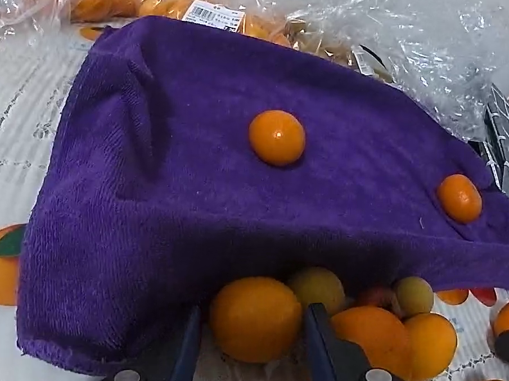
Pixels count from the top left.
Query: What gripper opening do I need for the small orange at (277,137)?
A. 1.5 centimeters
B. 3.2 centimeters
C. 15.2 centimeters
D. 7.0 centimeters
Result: B
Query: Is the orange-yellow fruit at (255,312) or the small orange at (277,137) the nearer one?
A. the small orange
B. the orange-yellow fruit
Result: B
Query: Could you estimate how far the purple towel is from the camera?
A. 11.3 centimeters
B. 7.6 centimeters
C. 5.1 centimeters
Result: A
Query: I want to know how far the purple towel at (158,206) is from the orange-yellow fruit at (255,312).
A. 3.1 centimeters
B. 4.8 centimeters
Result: B
